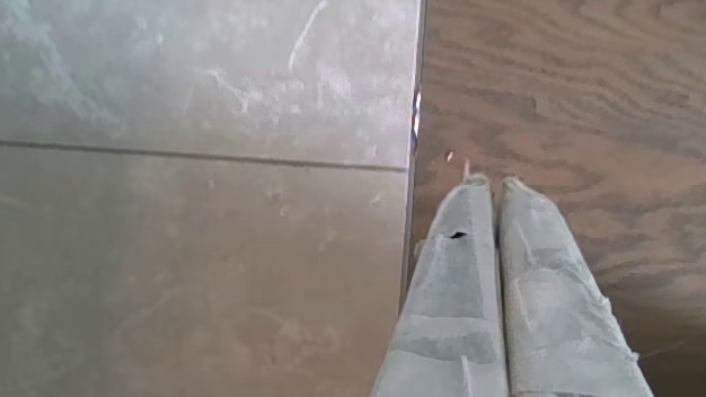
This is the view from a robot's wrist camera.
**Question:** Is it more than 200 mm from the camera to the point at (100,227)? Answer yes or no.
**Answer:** yes

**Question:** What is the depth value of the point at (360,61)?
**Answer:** 59.3 cm

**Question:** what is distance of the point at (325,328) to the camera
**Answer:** 59.0 cm

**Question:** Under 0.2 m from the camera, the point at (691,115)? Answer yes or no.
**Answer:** no

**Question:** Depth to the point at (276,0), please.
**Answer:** 60.2 cm

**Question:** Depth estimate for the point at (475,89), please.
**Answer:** 58.2 cm

